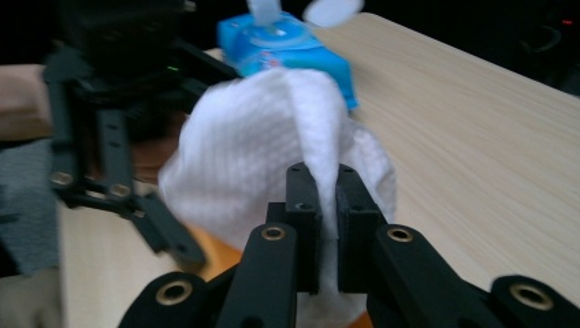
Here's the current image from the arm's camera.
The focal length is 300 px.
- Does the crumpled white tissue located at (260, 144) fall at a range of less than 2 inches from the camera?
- no
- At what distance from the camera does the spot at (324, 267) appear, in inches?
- 3.3 inches
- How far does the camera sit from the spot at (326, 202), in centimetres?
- 8.9 centimetres
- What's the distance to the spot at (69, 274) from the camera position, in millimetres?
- 232 millimetres
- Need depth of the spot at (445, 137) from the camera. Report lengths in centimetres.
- 33.9 centimetres
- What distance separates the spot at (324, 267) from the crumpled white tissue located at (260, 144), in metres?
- 0.048 metres
